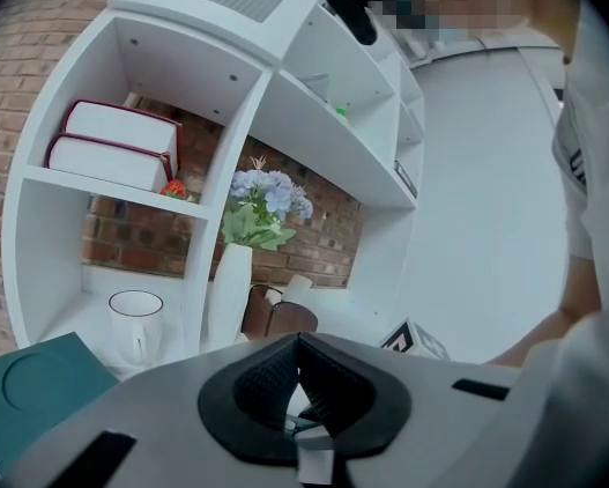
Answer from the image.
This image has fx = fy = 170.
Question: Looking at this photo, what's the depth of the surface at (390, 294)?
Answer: Somewhere near 67 cm.

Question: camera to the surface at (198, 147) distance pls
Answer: That's 40 cm.

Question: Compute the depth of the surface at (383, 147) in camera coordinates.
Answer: Maybe 48 cm.

